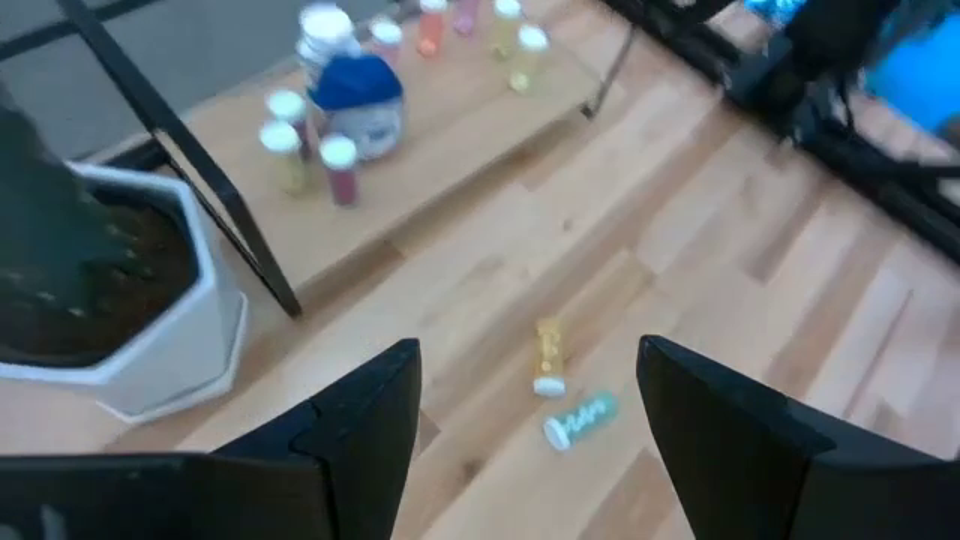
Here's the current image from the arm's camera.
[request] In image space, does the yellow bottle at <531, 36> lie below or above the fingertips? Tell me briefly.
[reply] In the picture, the yellow bottle at <531, 36> is above the fingertips.
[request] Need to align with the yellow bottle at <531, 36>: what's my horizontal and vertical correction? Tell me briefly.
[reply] 33 mm to the right and 111 mm up, roughly.
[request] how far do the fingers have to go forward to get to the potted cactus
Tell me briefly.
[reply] About 156 mm along the axis.
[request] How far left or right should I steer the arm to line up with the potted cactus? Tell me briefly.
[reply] My estimate is 217 mm to the left.
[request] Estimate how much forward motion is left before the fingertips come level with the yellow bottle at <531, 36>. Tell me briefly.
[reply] That'd be 413 mm.
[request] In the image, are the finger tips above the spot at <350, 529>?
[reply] Yes.
